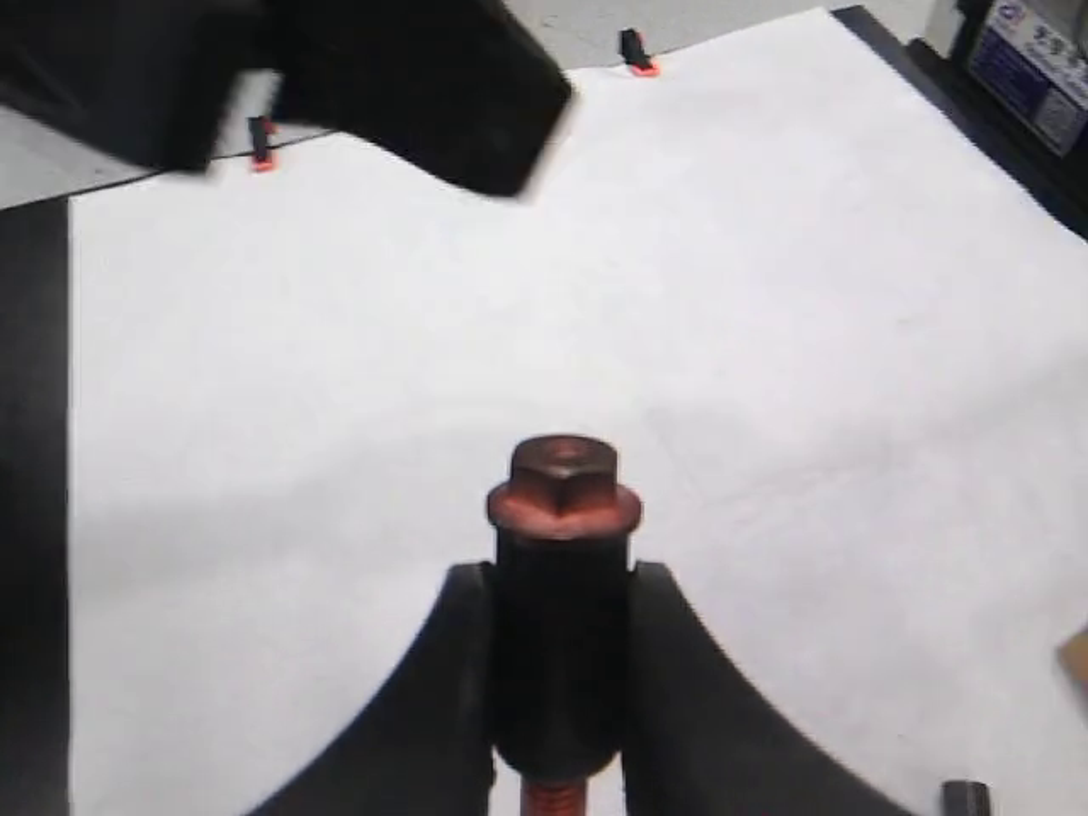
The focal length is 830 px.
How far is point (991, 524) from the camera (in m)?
0.42
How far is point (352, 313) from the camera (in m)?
0.53
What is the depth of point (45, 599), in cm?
42.3
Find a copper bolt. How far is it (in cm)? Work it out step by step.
Position in the image: (561, 493)
Edge pixels: (564, 436), (564, 539)
Apparent size = 539 - 436 = 103 px
Real size ≈ 1.3 cm
Depth = focal length × real size / apparent size = 830 × 1.3 / 103 = 10.5 cm
